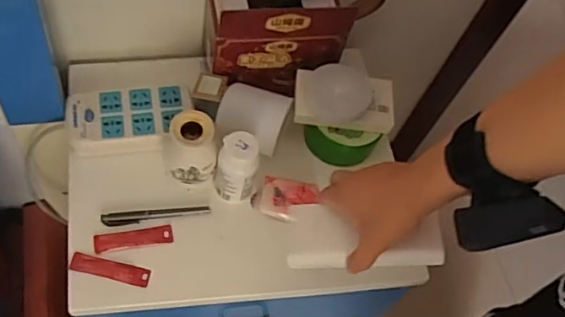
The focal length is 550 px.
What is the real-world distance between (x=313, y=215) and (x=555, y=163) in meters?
0.336

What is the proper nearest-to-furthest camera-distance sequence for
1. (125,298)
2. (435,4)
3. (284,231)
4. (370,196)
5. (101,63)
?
(370,196) < (125,298) < (284,231) < (101,63) < (435,4)

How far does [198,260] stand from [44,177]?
0.353 meters

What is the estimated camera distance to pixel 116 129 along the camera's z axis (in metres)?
0.700

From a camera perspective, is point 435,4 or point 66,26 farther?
point 435,4

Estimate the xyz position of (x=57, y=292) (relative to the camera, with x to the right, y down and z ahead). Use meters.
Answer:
(-0.350, 0.208, 0.801)

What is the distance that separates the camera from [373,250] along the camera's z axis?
1.741 ft

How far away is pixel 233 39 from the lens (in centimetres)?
69.5

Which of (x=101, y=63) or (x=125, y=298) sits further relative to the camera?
(x=101, y=63)

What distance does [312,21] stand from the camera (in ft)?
2.289

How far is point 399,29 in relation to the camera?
3.136ft

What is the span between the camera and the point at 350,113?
0.716 meters

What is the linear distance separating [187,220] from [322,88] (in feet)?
0.779

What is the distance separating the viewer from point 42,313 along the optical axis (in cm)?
78.6

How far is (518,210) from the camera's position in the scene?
0.431 metres

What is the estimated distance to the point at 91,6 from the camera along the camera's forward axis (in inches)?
27.39

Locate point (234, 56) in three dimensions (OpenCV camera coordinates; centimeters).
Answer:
(-6.4, -13.3, 72.2)

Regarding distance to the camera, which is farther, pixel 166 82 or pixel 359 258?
pixel 166 82

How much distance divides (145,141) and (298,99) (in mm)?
204

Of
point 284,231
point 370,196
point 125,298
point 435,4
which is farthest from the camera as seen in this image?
point 435,4

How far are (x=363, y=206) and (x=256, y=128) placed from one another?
0.239 meters

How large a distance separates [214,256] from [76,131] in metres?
0.241

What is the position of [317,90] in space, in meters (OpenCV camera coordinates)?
(0.041, -0.084, 0.705)
